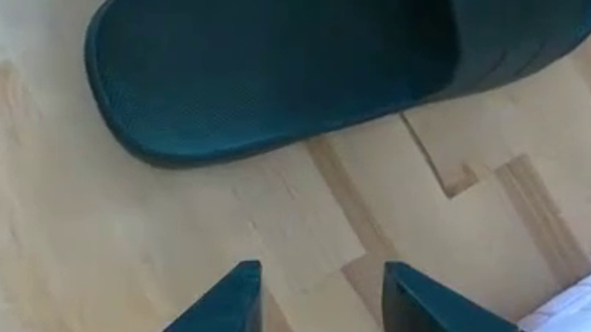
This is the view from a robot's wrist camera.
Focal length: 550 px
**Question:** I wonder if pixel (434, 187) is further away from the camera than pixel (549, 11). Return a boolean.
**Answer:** true

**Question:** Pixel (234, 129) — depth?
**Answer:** 205 mm

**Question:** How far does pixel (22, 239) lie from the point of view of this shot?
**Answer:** 213 mm

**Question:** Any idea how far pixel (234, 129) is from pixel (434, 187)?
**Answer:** 95 mm

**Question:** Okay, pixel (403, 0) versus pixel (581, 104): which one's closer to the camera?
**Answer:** pixel (403, 0)

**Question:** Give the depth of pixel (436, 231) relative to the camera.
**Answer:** 242 mm

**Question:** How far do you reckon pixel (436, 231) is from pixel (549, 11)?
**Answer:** 98 mm

